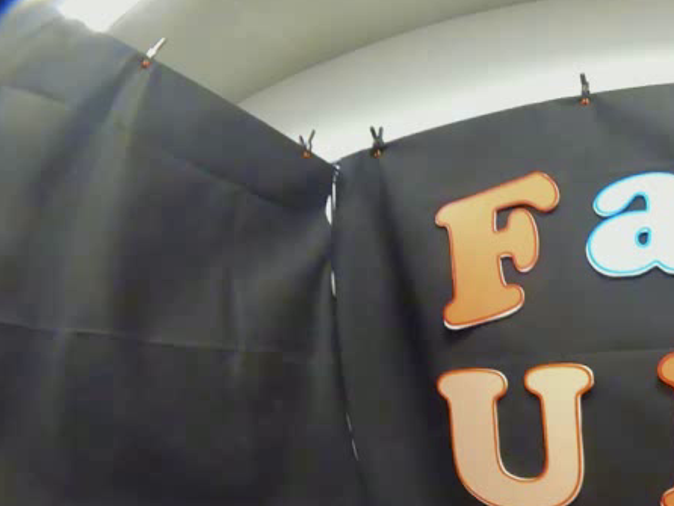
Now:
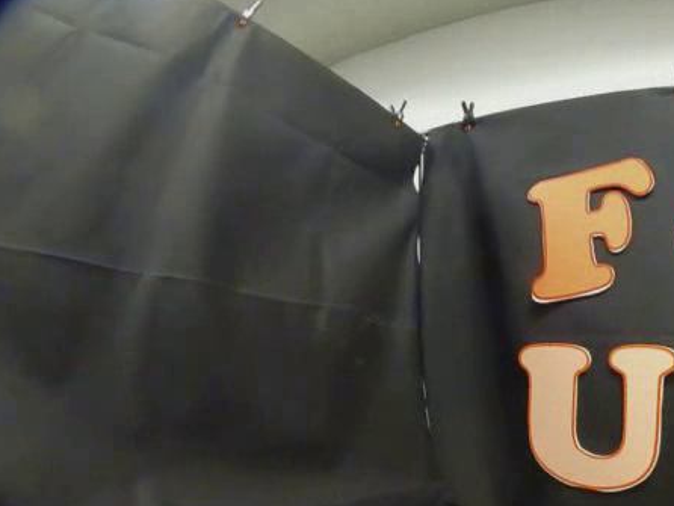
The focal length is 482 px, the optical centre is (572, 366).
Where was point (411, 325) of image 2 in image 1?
[330, 359]
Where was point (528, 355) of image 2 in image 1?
[446, 383]
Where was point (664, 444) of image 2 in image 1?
[588, 463]
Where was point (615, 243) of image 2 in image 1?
[523, 262]
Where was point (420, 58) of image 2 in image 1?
[331, 85]
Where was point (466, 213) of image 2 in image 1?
[378, 242]
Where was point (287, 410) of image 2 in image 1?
[212, 454]
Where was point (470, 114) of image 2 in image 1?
[380, 139]
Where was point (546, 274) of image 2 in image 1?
[457, 299]
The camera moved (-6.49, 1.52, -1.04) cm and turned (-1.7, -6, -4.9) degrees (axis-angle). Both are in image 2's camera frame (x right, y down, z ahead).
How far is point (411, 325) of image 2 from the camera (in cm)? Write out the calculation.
Same point in image 1: (330, 359)
Lens distortion: too large to triangulate
Depth ~ 99.4 cm
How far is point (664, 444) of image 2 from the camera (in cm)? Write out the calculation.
Same point in image 1: (588, 463)
Lens distortion: too large to triangulate
Depth ~ 84.5 cm
